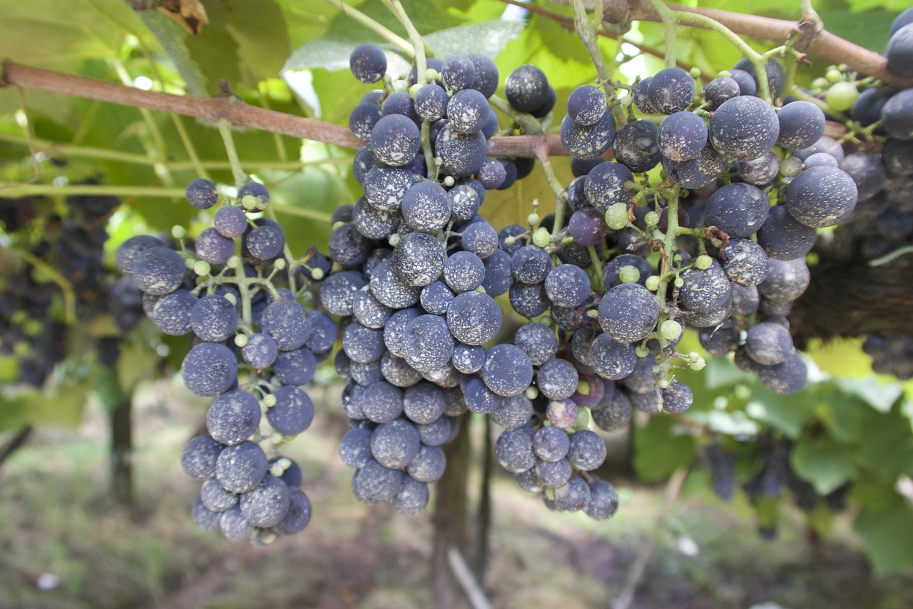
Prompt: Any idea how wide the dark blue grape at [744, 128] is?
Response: About 2.2 cm.

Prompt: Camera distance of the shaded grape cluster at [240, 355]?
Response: About 27.4 cm.

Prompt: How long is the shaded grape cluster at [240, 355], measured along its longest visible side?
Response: About 14.3 cm.

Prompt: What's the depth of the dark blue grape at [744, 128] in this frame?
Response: About 20.4 cm.

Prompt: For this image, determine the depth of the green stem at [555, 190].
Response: About 24.9 cm.

